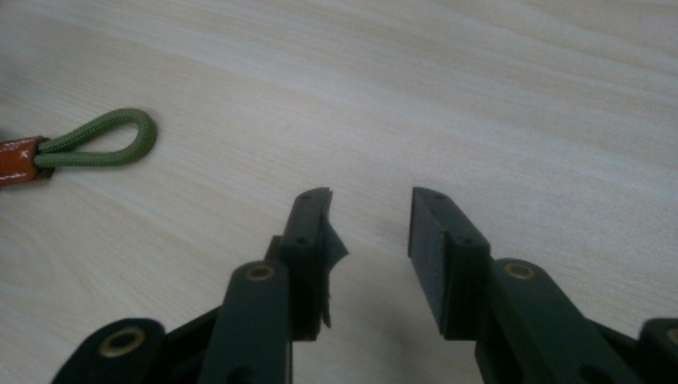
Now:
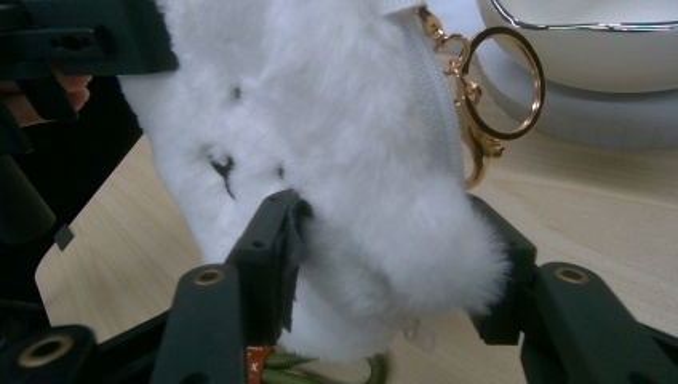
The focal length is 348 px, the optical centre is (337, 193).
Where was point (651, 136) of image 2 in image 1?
out of view
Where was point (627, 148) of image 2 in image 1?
out of view
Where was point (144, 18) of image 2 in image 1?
moved
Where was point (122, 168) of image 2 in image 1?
out of view
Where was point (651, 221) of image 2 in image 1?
out of view
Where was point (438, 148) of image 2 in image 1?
out of view
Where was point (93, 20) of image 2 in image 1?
out of view
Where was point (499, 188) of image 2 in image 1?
out of view
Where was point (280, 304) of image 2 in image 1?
on the gripper
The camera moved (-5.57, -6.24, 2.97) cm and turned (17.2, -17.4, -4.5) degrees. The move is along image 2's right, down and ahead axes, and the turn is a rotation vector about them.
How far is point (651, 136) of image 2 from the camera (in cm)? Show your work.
In image 1: out of view, so can't triangulate
Depth ≈ 14.8 cm
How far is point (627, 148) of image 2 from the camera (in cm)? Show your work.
In image 1: out of view, so can't triangulate
Depth ≈ 15.7 cm
